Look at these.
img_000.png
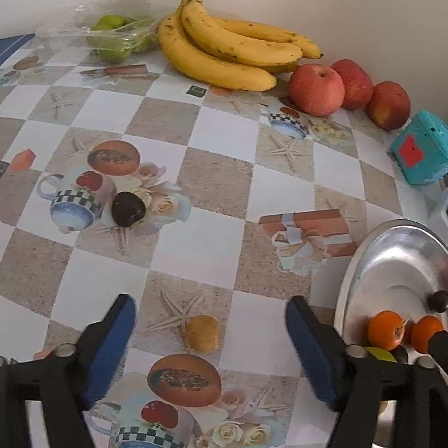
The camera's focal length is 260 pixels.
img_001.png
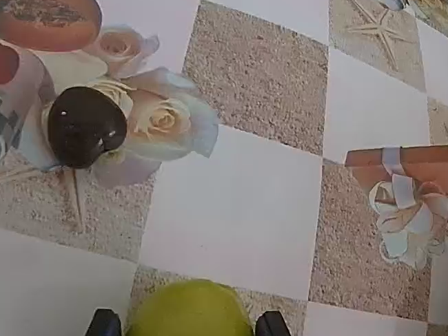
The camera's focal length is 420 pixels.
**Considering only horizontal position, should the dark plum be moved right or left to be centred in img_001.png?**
right

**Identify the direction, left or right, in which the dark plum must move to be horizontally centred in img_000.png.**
right

